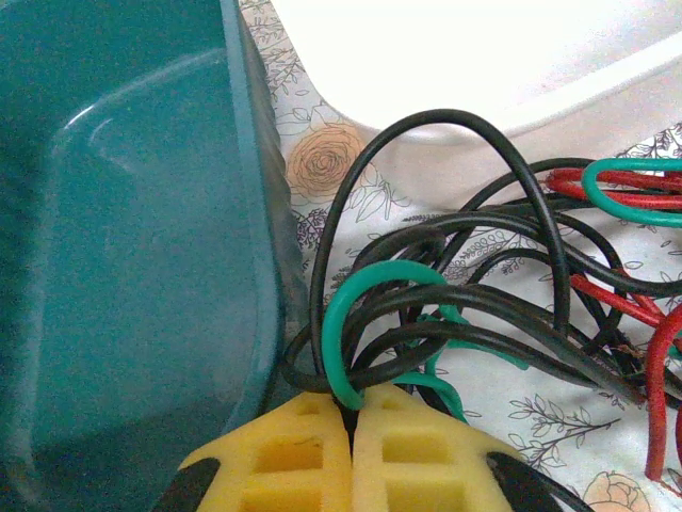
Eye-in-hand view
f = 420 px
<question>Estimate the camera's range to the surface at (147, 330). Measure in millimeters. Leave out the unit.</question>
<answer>180</answer>
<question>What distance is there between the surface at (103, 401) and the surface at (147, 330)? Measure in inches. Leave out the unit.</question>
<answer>1.3</answer>
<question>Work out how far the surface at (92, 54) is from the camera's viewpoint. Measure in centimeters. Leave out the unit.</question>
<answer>23.2</answer>
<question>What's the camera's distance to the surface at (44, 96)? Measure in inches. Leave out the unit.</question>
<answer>9.5</answer>
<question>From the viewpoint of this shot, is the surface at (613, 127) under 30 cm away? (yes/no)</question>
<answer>Yes.</answer>
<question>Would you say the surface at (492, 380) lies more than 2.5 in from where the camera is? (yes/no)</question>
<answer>Yes.</answer>
